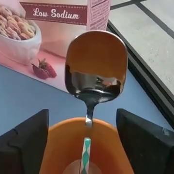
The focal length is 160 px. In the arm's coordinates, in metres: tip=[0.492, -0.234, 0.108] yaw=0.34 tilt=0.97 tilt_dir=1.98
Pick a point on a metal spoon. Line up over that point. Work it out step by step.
Metal spoon: at (95, 63)
Going straight down, the gripper lands at: (81, 119)
Offset right in the picture ~ 0.013 m
Offset up in the picture ~ 0.034 m
Picture right, in the arm's axes = (cos(yaw), sin(yaw)) = (cos(0.34), sin(0.34)) = (0.943, 0.333)
Picture up, in the arm's axes = (-sin(yaw), cos(yaw)) = (-0.333, 0.943)
Move = offset right * picture right + offset up * picture up = 0.013 * (0.943, 0.333) + 0.034 * (-0.333, 0.943) = (0.001, 0.036) m
New position = tip + move = (0.492, -0.234) + (0.001, 0.036) = (0.493, -0.198) m
Distance to move = sqrt(0.001**2 + 0.036**2) = 0.036 m
Lined up before moving (within 0.02 m)? 0.036 >= 0.02, so no
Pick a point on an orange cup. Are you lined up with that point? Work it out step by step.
Orange cup: at (105, 145)
Going straight down, the gripper lands at: (81, 119)
Offset right in the picture ~ 0.018 m
Offset up in the picture ~ -0.014 m
Picture right, in the arm's axes = (cos(yaw), sin(yaw)) = (cos(0.34), sin(0.34)) = (0.943, 0.333)
Picture up, in the arm's axes = (-sin(yaw), cos(yaw)) = (-0.333, 0.943)
Move = offset right * picture right + offset up * picture up = 0.018 * (0.943, 0.333) + (-0.014) * (-0.333, 0.943) = (0.022, -0.007) m
New position = tip + move = (0.492, -0.234) + (0.022, -0.007) = (0.514, -0.241) m
Distance to move = sqrt(0.022**2 + (-0.007)**2) = 0.023 m
Lined up (within 0.02 m)? 0.023 >= 0.02, so no
